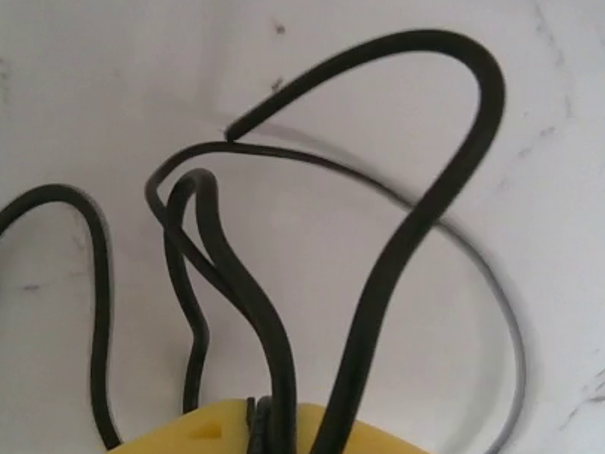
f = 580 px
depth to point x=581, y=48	12.3 centimetres
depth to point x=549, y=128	12.2 centimetres
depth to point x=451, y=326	12.0 centimetres
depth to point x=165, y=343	10.3 centimetres
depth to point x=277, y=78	10.5 centimetres
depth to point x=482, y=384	12.3 centimetres
